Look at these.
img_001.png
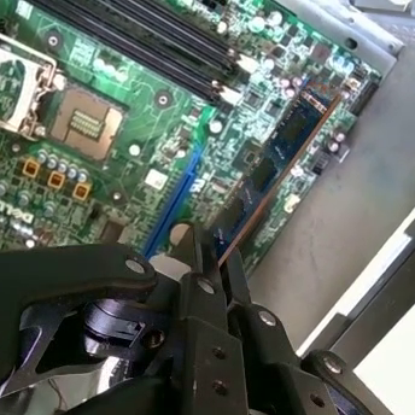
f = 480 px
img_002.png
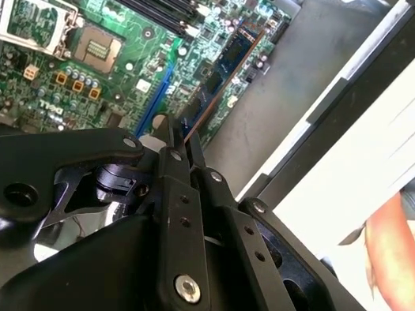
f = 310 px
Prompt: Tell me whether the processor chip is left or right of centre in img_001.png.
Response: Left.

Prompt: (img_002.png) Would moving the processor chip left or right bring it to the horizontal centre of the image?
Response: Right.

